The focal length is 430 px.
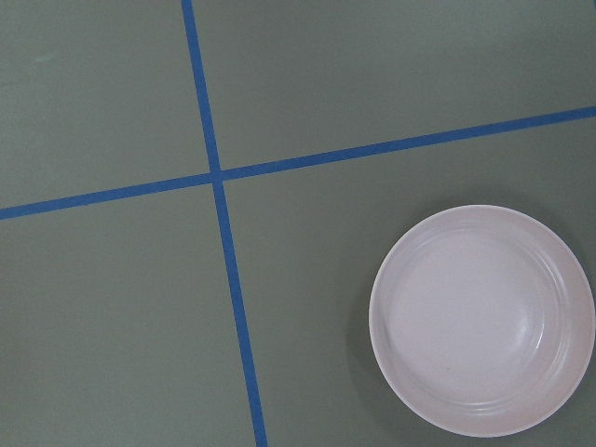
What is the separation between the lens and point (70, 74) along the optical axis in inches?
16.10

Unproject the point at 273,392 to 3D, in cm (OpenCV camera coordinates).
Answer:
(-2.3, 15.3, 39.4)

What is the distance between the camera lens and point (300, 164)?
40.8 cm

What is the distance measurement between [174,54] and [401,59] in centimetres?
21.7

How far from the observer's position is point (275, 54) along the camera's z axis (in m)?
0.414

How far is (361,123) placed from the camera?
411 mm

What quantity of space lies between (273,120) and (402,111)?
0.124m

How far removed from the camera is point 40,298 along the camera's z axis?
39.6 centimetres

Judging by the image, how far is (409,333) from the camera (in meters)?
0.393

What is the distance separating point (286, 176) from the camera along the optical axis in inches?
16.02

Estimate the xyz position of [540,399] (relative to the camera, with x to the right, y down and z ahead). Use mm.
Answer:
(215, 155, 382)

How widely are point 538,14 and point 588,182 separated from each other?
17.0 centimetres

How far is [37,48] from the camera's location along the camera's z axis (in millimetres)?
410

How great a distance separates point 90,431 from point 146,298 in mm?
129

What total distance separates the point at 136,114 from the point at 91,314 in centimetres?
19.0

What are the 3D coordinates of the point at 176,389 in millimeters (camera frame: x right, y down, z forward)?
(-110, 149, 393)

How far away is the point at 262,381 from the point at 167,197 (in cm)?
19.1

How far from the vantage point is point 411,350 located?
39.1cm
